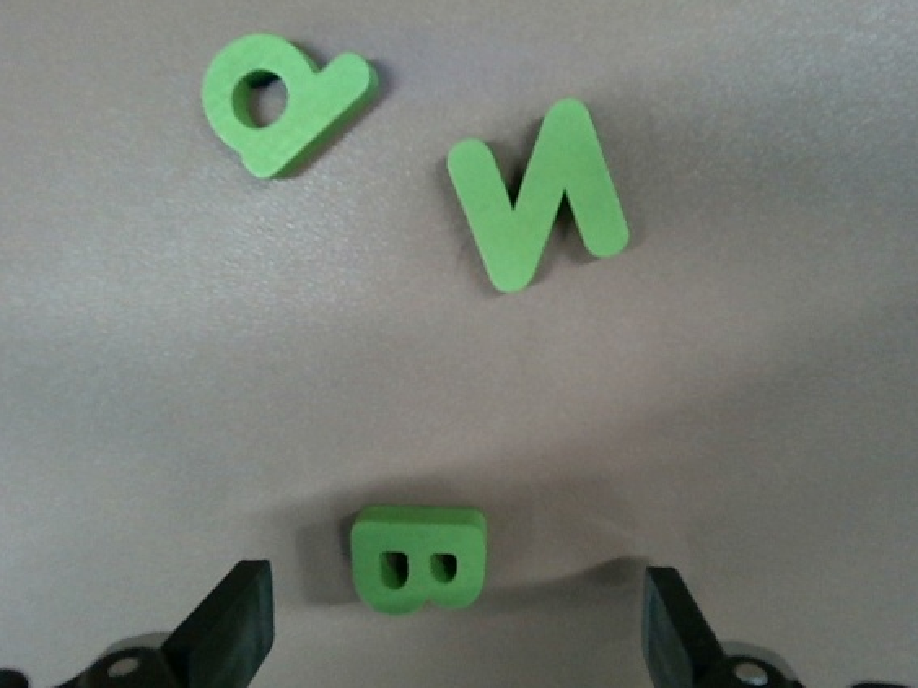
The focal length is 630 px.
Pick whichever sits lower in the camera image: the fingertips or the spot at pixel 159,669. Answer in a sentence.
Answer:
In the camera image, the spot at pixel 159,669 appears lower than the fingertips.
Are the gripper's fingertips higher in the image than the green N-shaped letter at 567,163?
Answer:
No.
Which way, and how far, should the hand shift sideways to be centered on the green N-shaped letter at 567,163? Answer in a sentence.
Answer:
For the fingers to line up with the green N-shaped letter at 567,163, the hand should shift 2.4 centimeters to the right.
